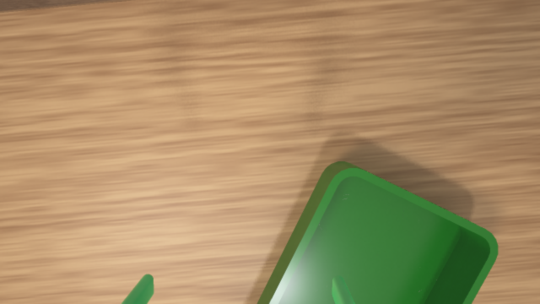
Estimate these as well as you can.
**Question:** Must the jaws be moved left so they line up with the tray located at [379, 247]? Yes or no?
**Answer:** No

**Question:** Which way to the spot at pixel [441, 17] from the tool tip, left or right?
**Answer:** Right!

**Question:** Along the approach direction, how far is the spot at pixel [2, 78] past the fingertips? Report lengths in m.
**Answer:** 0.115 metres from the fingertips.

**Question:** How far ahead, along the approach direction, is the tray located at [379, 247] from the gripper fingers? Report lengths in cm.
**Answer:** Around 10.8 centimetres forward.

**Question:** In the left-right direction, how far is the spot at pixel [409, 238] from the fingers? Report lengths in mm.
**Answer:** 113 millimetres to the right, more or less.

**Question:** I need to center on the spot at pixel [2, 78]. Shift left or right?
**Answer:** Left, judging by the image.

